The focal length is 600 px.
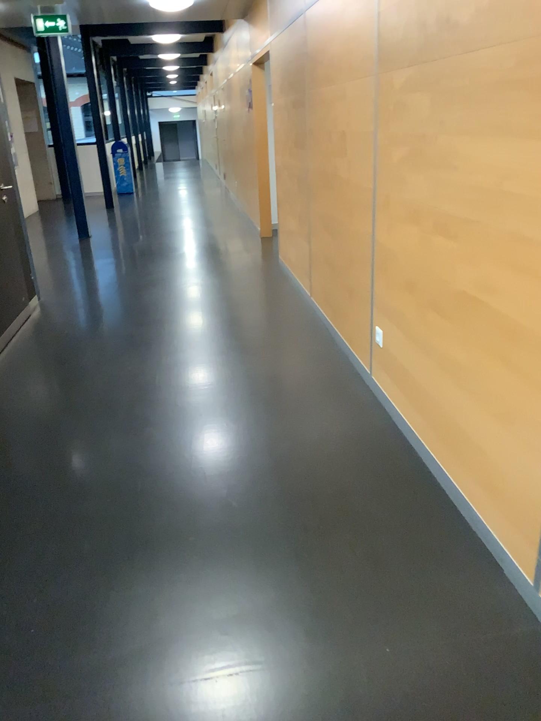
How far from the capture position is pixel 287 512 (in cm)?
228

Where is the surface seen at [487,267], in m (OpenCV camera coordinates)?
(0.68, -0.26, 1.86)

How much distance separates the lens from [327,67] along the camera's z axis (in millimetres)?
3547

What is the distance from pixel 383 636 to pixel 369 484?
30.2 inches

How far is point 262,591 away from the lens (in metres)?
1.90

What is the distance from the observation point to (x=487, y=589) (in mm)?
1868

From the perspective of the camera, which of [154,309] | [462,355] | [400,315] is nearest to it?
[462,355]

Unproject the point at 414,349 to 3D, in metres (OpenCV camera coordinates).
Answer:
(0.62, -0.01, 2.57)

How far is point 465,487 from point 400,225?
44.4 inches

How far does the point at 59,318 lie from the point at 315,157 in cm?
233

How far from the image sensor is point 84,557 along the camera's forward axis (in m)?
2.08

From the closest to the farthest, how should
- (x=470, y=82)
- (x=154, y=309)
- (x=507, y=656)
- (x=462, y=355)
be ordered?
1. (x=507, y=656)
2. (x=470, y=82)
3. (x=462, y=355)
4. (x=154, y=309)

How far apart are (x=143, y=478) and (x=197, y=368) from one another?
1.19 m

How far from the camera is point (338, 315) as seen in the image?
3887 mm

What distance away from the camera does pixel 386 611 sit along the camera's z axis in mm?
1799

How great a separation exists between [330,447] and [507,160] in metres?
1.47

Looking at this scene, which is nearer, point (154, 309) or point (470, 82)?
point (470, 82)

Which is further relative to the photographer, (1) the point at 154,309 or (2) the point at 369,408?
(1) the point at 154,309

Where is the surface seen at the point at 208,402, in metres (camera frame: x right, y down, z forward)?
(-0.33, 0.27, 3.20)

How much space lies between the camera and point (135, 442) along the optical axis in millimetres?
2828

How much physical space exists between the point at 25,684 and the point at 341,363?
2.43 meters

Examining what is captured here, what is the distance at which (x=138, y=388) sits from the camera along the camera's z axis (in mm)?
3400
